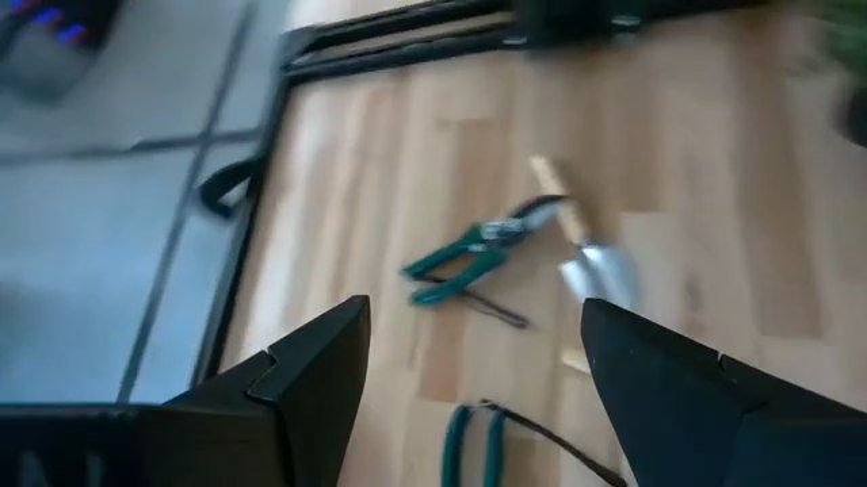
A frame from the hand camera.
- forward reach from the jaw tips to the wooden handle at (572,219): 27.3cm
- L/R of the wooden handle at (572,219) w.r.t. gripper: right
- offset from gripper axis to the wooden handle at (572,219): right: 10.8cm / down: 5.3cm
